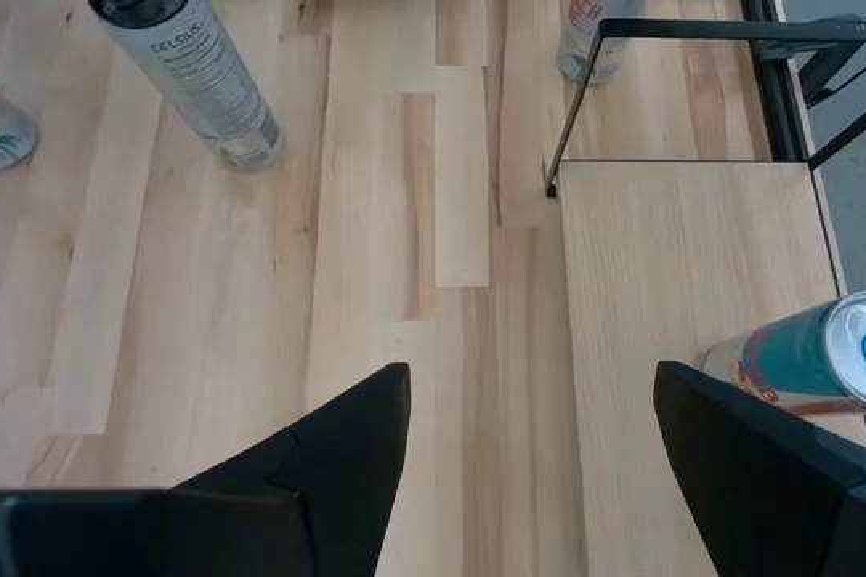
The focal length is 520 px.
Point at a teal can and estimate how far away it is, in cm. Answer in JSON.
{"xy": [849, 361], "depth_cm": 22.2}
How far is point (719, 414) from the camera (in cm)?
8.2
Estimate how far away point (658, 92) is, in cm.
46.7
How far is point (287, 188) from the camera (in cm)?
42.2
